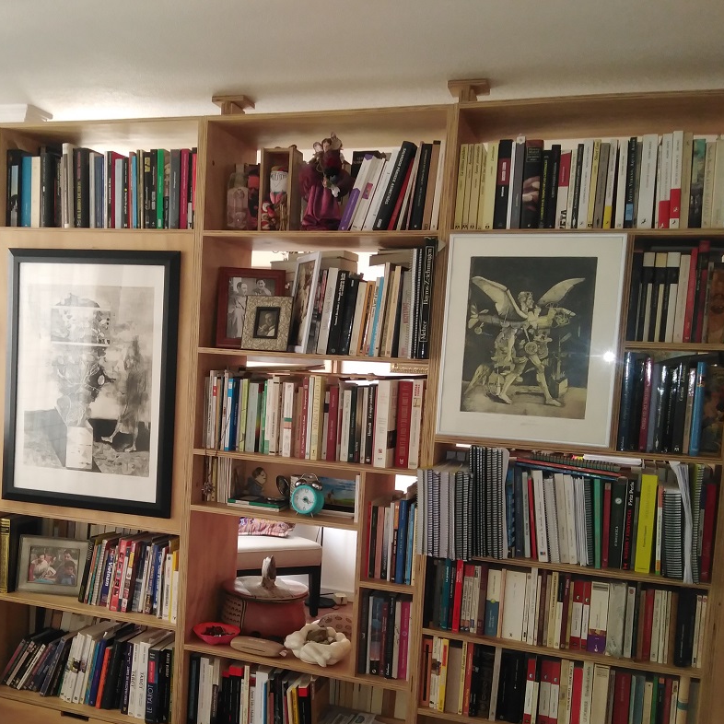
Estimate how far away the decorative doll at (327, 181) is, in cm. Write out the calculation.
Opposite edges: (332, 134), (332, 229)
True span ~ 26.4 cm
Span in pixels = 229 - 134 = 95 px
Focal length ~ 860 px
Distance from the camera = focal length * true span / span in pixels = 860 * 26.4 / 95 = 239.0 cm
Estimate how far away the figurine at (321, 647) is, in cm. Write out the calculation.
Opposite edges: (288, 635), (346, 655)
True span ~ 17.8 cm
Span in pixels = sqrt((346 - 288)**2 + (655 - 635)**2) = 61 px
Distance from the camera = focal length * true span / span in pixels = 860 * 17.8 / 61 = 251.0 cm
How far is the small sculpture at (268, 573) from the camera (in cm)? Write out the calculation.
Opposite edges: (269, 556), (269, 590)
True span ~ 10.7 cm
Span in pixels = 590 - 556 = 34 px
Distance from the camera = focal length * true span / span in pixels = 860 * 10.7 / 34 = 270.6 cm
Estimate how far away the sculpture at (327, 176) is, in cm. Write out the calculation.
Opposite edges: (332, 133), (332, 230)
True span ~ 26.6 cm
Span in pixels = 230 - 133 = 97 px
Distance from the camera = focal length * true span / span in pixels = 860 * 26.6 / 97 = 235.8 cm
